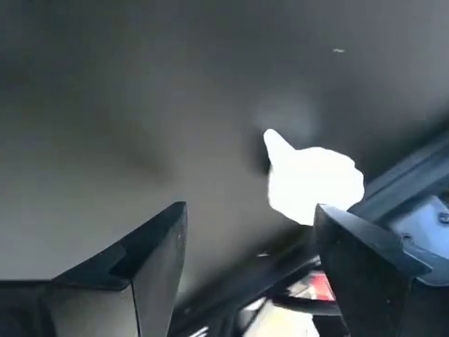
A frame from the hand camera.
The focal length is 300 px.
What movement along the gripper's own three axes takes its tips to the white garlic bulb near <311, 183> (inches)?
right 0.9 inches, up 0.2 inches and forward 0.9 inches

